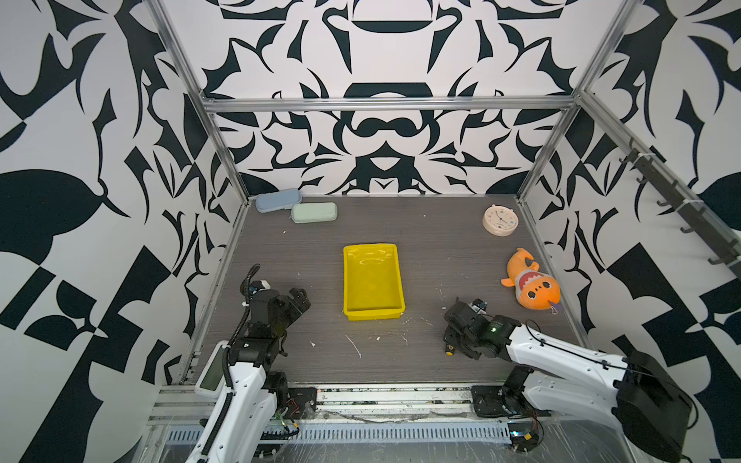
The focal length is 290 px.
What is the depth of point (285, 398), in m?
0.69
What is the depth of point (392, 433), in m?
0.72
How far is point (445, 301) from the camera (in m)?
0.94
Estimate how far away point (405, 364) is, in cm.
82.4
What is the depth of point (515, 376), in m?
0.68
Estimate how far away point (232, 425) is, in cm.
46.9
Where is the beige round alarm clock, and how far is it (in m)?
(499, 220), 1.122 m
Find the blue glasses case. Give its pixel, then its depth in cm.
(264, 203), 118.1 cm
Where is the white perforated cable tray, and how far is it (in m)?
(410, 431), 0.718 m
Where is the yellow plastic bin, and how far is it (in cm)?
(373, 289), 97.2 cm
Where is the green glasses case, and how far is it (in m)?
(318, 211), 1.145 m
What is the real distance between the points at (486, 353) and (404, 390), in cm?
28.9
